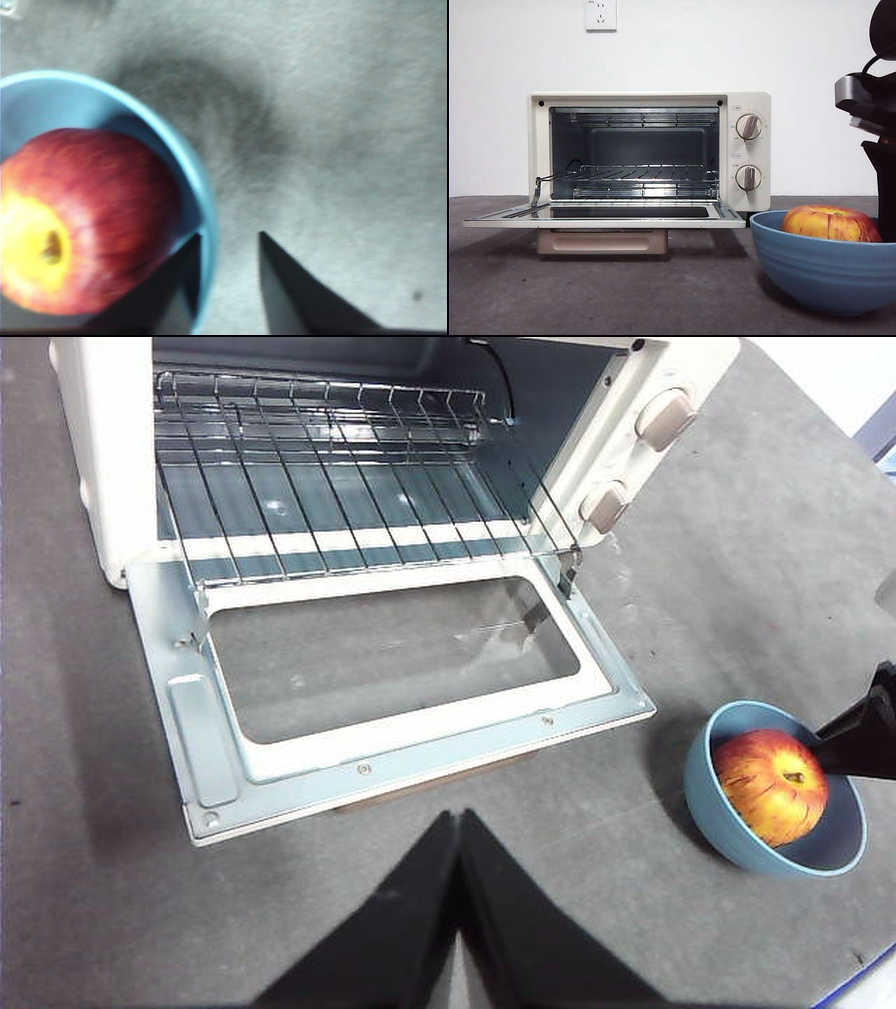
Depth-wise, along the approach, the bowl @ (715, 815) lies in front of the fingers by 24.0 centimetres.
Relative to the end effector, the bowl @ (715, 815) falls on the right.
